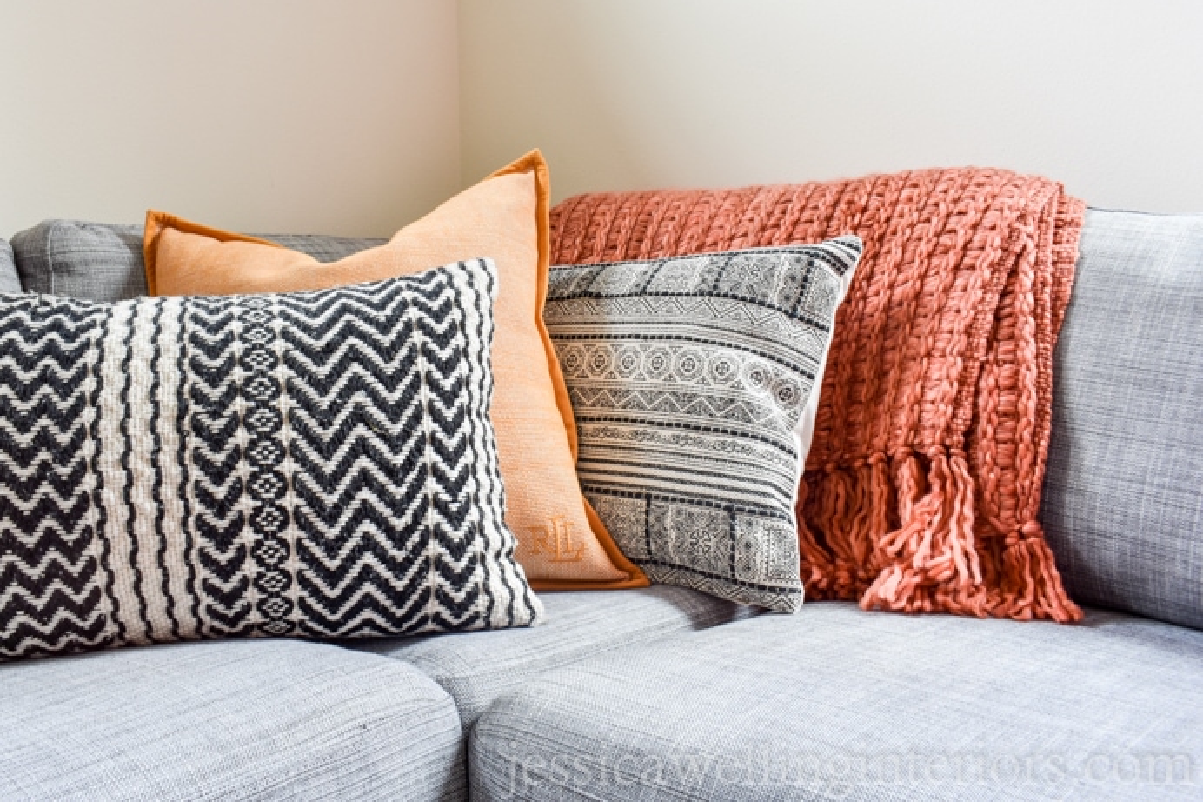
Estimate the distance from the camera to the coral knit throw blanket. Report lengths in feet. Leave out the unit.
5.7
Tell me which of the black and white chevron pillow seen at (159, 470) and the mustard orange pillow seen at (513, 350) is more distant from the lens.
mustard orange pillow
